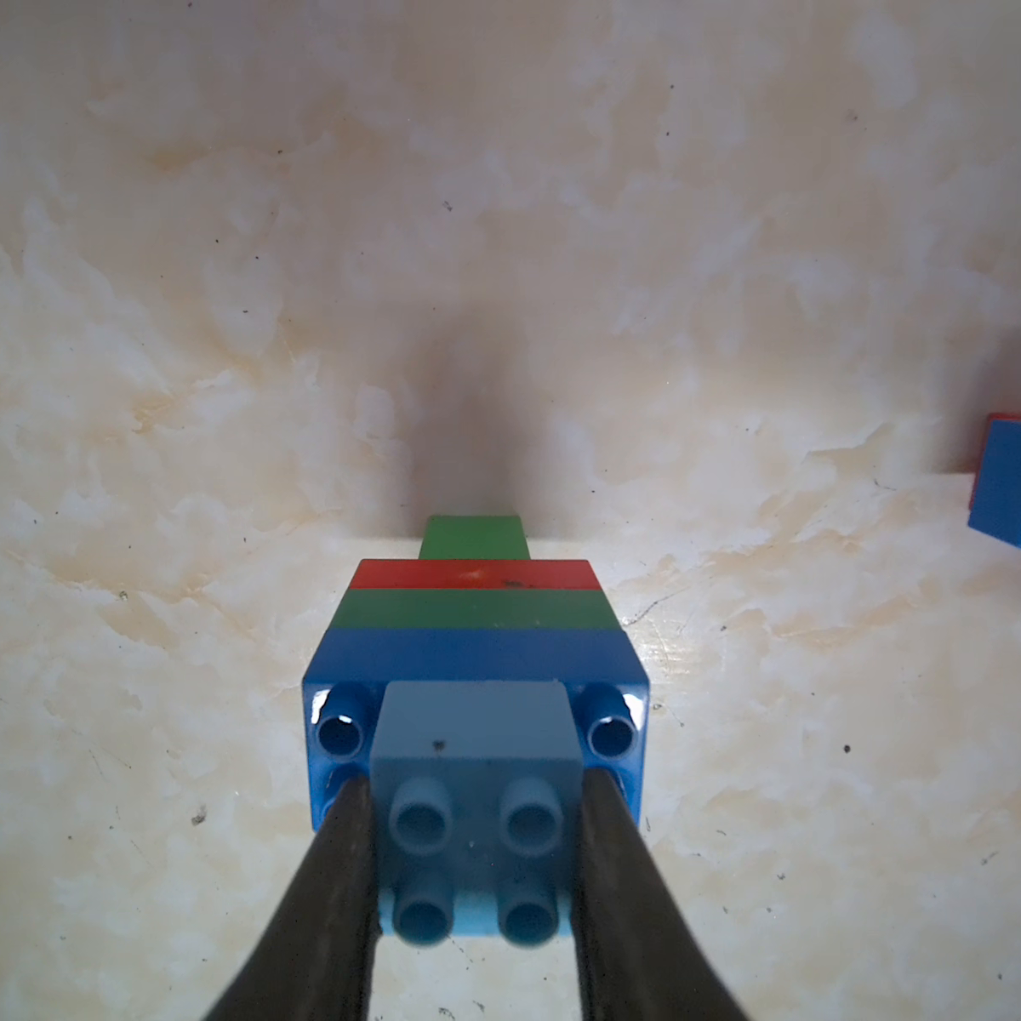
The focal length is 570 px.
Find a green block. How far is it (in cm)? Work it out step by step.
Location: (370, 607)
Edge pixels: (338, 608), (611, 609)
Span in the image = √((611 − 338)² + (609 − 608)²) = 273 px
True span ≈ 6.0 cm
Distance from the camera = focal length × true span / span in the image = 570 × 6.0 / 273 = 12.5 cm
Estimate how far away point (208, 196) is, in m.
0.162
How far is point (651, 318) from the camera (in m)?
0.168
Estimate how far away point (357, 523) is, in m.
0.185
